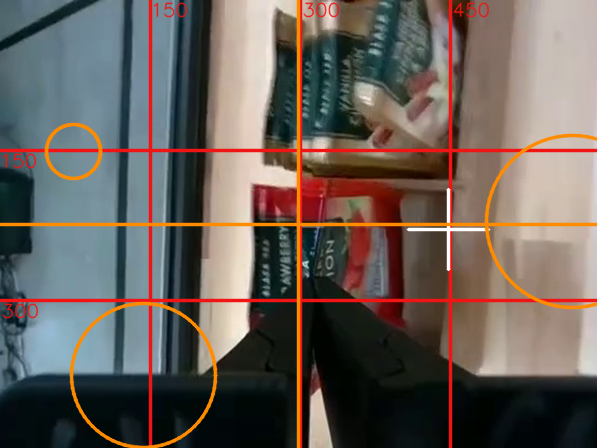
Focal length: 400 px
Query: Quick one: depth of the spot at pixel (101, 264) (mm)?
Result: 1936 mm
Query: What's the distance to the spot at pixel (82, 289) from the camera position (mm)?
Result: 2031 mm
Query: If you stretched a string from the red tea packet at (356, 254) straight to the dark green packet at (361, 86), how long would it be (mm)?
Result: 64 mm
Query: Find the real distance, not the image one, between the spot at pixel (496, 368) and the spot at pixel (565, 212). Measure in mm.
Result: 75 mm
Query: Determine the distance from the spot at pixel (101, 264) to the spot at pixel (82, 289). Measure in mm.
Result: 226 mm
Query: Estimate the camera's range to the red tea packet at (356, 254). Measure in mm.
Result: 164 mm
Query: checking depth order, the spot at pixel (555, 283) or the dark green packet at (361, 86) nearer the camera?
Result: the dark green packet at (361, 86)
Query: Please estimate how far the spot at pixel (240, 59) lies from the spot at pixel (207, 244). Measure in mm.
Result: 131 mm
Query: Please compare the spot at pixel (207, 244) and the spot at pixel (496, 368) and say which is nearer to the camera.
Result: the spot at pixel (496, 368)
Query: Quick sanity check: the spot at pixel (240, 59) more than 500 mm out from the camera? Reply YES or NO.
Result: NO
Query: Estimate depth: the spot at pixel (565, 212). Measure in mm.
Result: 174 mm
